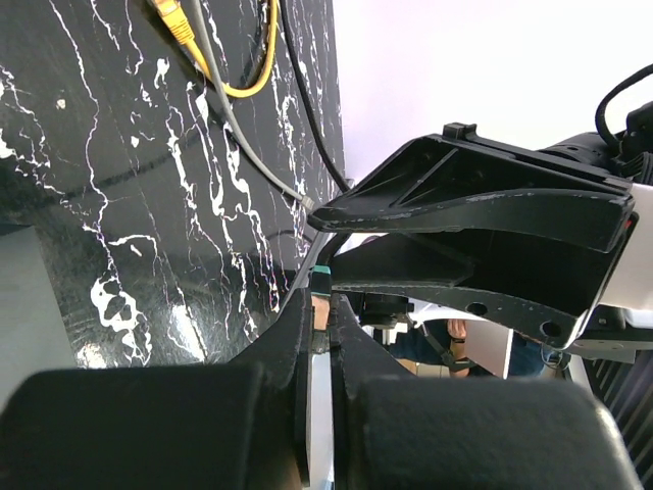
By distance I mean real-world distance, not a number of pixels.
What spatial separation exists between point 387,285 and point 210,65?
210 millimetres

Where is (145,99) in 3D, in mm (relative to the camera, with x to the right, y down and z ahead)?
(-111, -91, 240)

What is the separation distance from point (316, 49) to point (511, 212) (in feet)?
1.575

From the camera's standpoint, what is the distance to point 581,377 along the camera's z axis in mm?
4517

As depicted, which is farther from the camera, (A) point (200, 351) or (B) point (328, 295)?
(A) point (200, 351)

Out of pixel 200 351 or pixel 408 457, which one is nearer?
pixel 408 457

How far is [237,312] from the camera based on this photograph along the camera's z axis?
377 millimetres

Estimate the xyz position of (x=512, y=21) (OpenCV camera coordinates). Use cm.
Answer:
(28.6, -35.1, 60.9)

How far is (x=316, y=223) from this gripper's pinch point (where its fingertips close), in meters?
0.038

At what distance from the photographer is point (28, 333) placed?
15.3cm

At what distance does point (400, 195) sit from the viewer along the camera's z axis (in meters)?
0.178

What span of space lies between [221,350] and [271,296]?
0.113 m

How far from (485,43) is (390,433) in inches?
29.04

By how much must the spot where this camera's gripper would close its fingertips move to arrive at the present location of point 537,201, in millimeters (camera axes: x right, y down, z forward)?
(84, -38, 5)

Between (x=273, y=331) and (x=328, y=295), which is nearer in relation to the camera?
(x=273, y=331)

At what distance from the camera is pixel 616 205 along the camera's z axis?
143mm

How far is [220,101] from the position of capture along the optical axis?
30.9cm

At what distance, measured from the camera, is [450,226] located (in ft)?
0.544

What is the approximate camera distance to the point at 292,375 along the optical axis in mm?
71

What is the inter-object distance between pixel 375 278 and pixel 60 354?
5.54 inches

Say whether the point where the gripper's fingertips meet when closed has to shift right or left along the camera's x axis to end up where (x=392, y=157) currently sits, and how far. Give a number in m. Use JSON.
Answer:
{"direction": "right", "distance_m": 0.034}

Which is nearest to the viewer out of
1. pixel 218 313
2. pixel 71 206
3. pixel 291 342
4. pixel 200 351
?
pixel 291 342

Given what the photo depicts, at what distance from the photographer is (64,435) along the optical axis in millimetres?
30

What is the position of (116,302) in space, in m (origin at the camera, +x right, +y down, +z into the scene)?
(-0.122, 0.031, 0.229)

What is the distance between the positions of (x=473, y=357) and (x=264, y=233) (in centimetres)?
115.2

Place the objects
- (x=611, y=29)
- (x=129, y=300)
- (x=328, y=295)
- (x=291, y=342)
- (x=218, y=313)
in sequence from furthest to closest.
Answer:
(x=611, y=29) → (x=218, y=313) → (x=129, y=300) → (x=328, y=295) → (x=291, y=342)

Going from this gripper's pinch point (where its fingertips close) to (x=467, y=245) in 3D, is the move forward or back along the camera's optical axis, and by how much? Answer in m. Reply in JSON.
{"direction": "forward", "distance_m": 0.047}
